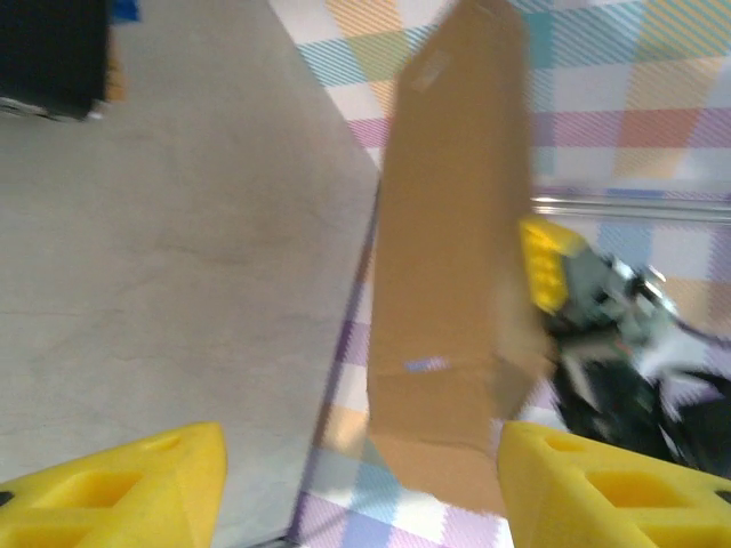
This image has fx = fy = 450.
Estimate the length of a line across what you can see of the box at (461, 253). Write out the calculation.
Real size ≈ 11.3 cm
Edges: (375, 248), (523, 257)
Size in the image = √((523 − 375)² + (257 − 248)²) = 148 px
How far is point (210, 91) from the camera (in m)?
0.511
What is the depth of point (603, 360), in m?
0.281
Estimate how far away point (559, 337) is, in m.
0.286
